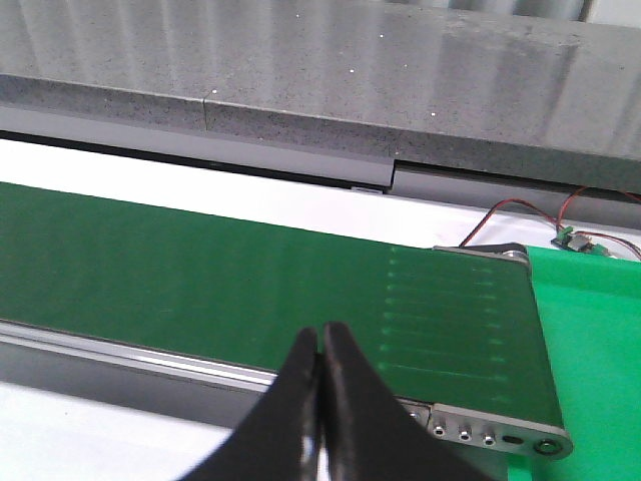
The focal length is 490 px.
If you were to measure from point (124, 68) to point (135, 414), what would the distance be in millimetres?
448

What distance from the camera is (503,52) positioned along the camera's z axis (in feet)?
2.582

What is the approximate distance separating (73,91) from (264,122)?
234 millimetres

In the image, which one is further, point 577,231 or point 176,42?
point 176,42

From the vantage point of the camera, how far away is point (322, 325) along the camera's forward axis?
1.126ft

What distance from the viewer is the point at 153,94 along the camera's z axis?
0.576 metres

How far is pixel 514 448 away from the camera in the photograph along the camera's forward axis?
0.296 metres

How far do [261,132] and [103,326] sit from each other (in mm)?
312

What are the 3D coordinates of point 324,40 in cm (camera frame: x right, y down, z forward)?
(1.0, -29.7, 78.2)

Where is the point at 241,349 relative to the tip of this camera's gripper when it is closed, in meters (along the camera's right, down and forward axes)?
(-0.053, 0.047, 0.208)

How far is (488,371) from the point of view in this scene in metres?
0.320

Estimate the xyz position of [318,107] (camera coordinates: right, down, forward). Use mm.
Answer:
(2, -141, 573)

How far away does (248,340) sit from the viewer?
0.330m

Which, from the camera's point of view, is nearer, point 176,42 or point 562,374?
point 562,374

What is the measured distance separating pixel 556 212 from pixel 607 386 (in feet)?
0.784

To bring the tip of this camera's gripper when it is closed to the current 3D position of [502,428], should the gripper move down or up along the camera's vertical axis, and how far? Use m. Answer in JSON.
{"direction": "down", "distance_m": 0.084}

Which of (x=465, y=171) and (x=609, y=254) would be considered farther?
(x=465, y=171)

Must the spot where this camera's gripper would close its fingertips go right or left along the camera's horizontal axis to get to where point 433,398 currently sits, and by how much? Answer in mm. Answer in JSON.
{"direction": "right", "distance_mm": 67}

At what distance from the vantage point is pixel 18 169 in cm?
60.5

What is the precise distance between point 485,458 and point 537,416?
44mm

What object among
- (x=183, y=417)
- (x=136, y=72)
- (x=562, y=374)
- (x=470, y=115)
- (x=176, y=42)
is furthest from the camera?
(x=176, y=42)

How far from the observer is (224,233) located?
0.419 metres

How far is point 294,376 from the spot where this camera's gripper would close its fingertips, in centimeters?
3.0

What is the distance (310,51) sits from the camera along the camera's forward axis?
73.7 centimetres

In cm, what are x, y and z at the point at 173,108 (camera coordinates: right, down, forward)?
(-16.8, -14.0, 58.0)

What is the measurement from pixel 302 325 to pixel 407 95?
0.381 meters

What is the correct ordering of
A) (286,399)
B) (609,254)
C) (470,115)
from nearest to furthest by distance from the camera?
(286,399) → (609,254) → (470,115)
